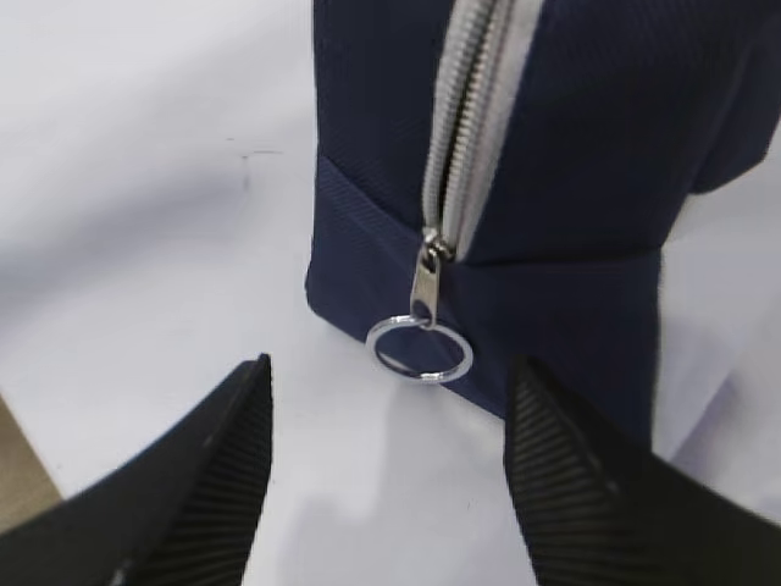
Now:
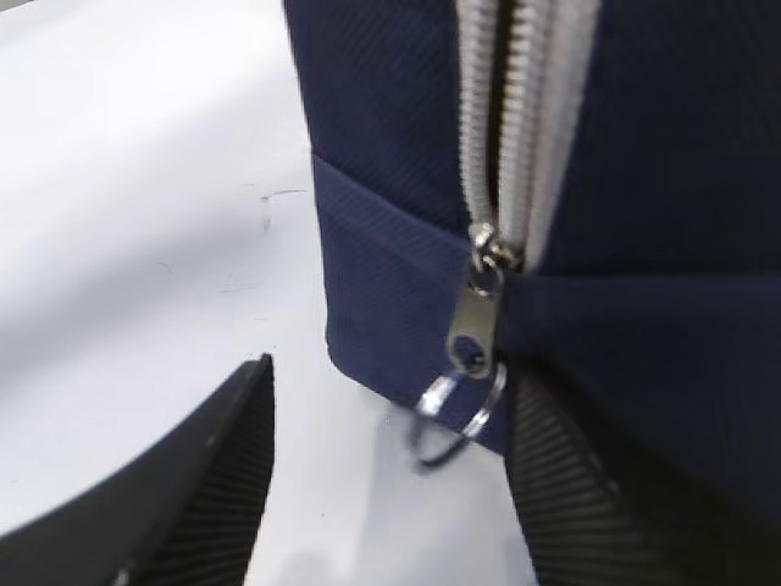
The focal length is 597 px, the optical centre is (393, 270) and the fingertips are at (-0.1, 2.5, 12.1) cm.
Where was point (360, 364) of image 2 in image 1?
[332, 309]
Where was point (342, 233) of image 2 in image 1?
[332, 215]
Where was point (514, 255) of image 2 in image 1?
[449, 251]
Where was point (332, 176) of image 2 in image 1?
[331, 171]
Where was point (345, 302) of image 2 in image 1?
[327, 263]
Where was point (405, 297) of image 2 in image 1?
[373, 268]
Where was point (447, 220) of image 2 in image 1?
[408, 219]
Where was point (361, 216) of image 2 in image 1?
[348, 205]
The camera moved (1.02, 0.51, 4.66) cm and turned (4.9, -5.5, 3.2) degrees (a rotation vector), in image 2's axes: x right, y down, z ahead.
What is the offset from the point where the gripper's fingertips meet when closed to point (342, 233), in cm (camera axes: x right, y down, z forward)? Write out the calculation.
Match in image 1: (332, 215)
Lens distortion: small
Without the rotation = (332, 215) rotated by (-4.9, 5.5, -3.2) degrees = (388, 268)
Shift in x = 388 - 342 = 46 px
Pixels from centre = 388 - 393 = -5 px
Depth = (focal length * move right - pixels from centre * move ahead) / shift = (597 * 1.02 - (-5) * 4.66) / 46 = (608.94 - (-23.3)) / 46 = 632.24 / 46 = 13.7 cm
Right of the camera = (x - centre x) * depth / focal length = (342 - 393) * 13.7 / 597 = -1.2 cm
Down from the camera = (y - centre y) * depth / focal length = (233 - 270) * 13.7 / 597 = -0.8 cm
From the fingertips = (right, down, depth) - fingertips = (-1.2, -0.8, 13.7) - (-0.1, 2.5, 12.1) = (-1.1, -3.3, 1.6) cm
Between the fingers? no
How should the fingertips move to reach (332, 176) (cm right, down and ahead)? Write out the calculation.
Match in image 1: (331, 171)
Lens distortion: small
Without the rotation = (331, 171) rotated by (-4.9, 5.5, -3.2) degrees = (385, 225)
Shift in x = 385 - 332 = 53 px
Pixels from centre = 385 - 393 = -8 px
Depth = (focal length * move right - pixels from centre * move ahead) / shift = (597 * 1.02 - (-8) * 4.66) / 53 = (608.94 - (-37.28)) / 53 = 646.22 / 53 = 12.2 cm
Right of the camera = (x - centre x) * depth / focal length = (332 - 393) * 12.2 / 597 = -1.2 cm
Down from the camera = (y - centre y) * depth / focal length = (176 - 270) * 12.2 / 597 = -1.9 cm
From the fingertips = (right, down, depth) - fingertips = (-1.2, -1.9, 12.2) - (-0.1, 2.5, 12.1) = (-1.1, -4.4, 0.1) cm
Between the fingers? no
